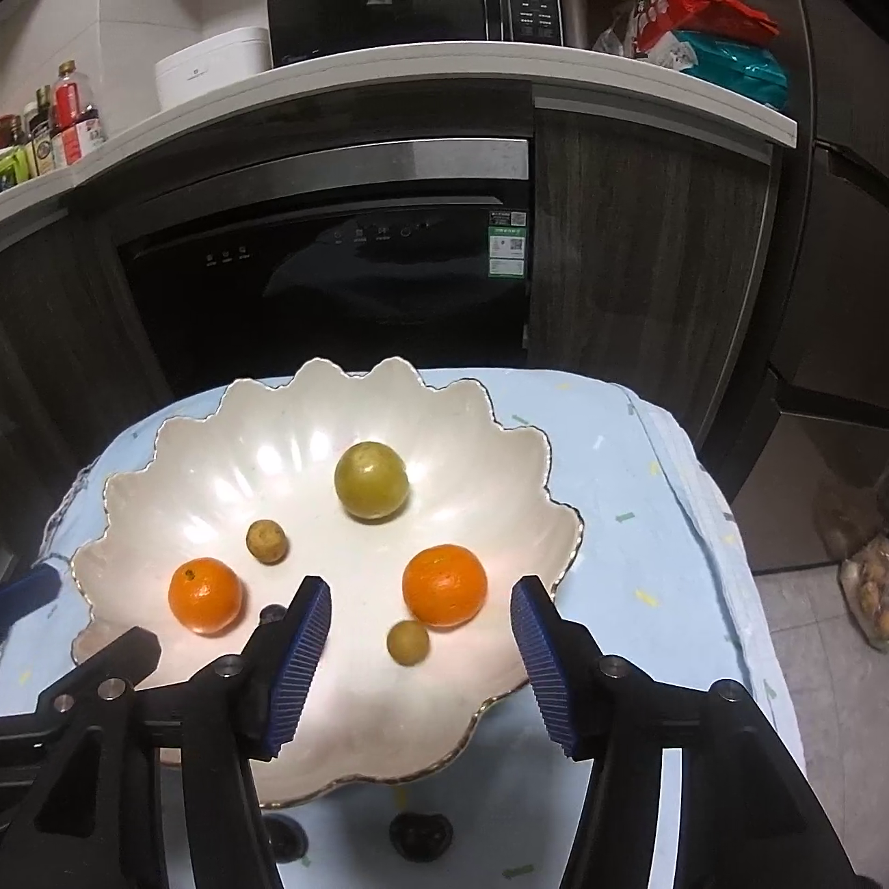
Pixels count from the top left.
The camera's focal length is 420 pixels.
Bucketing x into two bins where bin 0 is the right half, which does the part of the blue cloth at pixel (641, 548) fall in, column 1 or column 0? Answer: Column 0
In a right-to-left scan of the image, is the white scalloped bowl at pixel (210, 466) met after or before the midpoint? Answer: After
